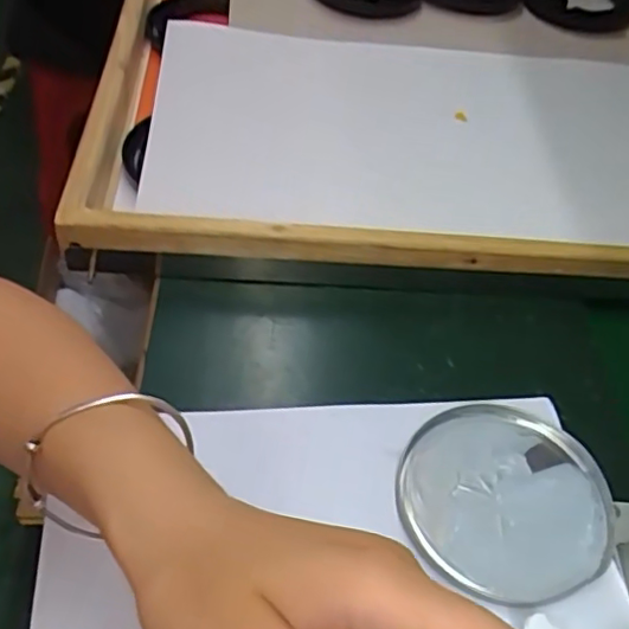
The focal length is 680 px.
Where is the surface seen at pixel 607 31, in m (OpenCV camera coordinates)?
(0.330, -0.315, 0.810)

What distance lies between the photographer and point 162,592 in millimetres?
179

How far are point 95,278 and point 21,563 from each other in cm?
80.5

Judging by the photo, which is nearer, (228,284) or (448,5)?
(228,284)

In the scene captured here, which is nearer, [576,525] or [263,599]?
[263,599]

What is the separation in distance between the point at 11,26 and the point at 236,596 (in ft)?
5.131

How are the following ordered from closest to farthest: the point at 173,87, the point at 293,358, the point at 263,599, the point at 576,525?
1. the point at 263,599
2. the point at 576,525
3. the point at 293,358
4. the point at 173,87

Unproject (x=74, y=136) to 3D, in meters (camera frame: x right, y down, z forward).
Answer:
(-0.457, -0.331, 1.321)

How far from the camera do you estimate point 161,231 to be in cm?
48.5

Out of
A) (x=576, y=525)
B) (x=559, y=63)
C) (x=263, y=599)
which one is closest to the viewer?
(x=263, y=599)

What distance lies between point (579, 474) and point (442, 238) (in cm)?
19.2

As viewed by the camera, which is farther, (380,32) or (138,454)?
(380,32)

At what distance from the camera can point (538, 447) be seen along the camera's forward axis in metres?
0.439

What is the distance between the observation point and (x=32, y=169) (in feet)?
6.487

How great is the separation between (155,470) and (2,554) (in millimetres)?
1036

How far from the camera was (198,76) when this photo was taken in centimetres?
79.6

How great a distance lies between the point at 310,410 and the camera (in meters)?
0.440

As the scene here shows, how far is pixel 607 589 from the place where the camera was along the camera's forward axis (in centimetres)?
36.8

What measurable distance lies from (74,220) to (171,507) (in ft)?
1.060

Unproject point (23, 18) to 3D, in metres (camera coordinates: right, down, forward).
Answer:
(-0.583, -0.584, 1.416)

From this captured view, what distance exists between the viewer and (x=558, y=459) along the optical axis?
0.437 m

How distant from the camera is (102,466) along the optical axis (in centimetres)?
23.5

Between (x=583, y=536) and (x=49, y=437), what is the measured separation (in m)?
0.312
